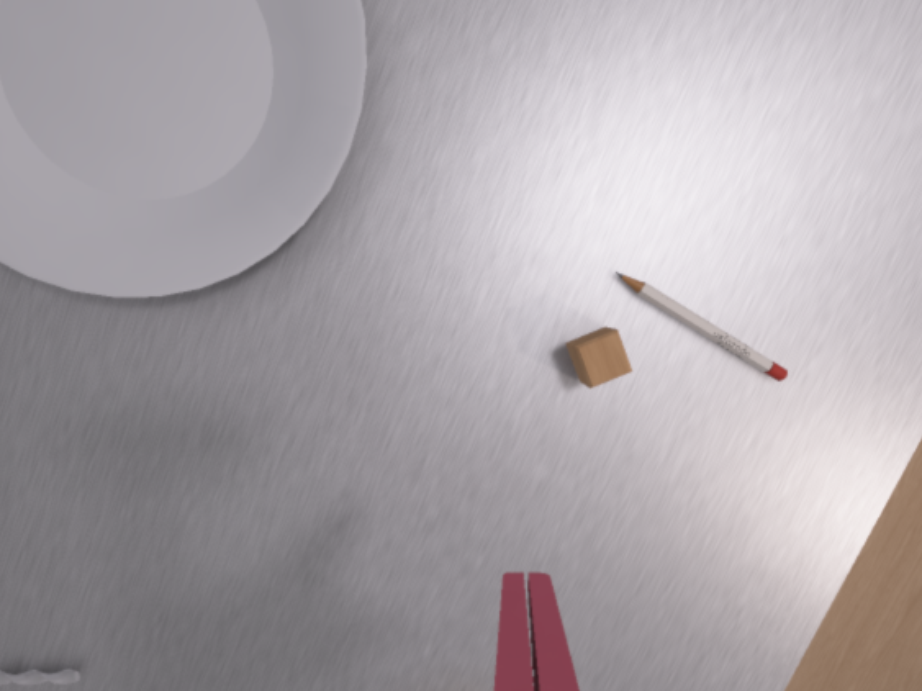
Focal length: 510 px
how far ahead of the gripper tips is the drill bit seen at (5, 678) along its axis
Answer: About 2.7 inches.
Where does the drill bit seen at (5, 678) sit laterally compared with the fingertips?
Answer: 10.3 inches to the left.
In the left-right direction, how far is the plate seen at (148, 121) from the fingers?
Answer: 6.6 inches to the left.
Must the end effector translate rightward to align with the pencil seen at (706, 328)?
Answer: Yes.
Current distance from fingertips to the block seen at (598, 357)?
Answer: About 5.8 inches.
